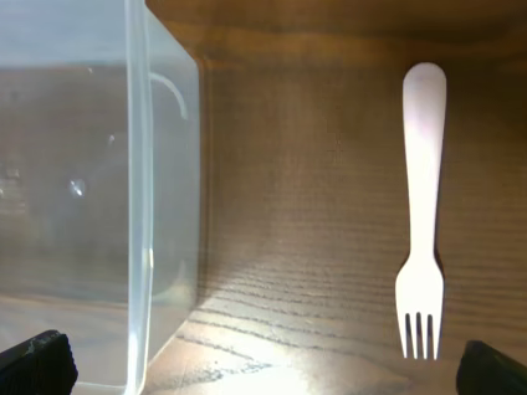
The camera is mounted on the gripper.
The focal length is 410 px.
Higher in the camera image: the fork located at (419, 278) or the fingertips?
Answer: the fork located at (419, 278)
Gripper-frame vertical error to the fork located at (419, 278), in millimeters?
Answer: down by 52 mm
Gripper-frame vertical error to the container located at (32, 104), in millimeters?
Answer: up by 31 mm
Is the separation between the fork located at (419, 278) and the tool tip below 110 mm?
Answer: no
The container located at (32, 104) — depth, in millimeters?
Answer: around 271 mm
